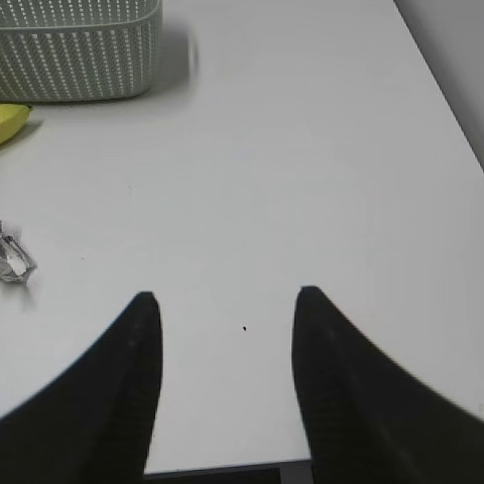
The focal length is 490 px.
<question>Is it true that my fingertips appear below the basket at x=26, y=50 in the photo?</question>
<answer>yes</answer>
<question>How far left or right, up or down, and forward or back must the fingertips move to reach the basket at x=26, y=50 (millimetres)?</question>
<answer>174 millimetres to the left / 30 millimetres up / 374 millimetres forward</answer>
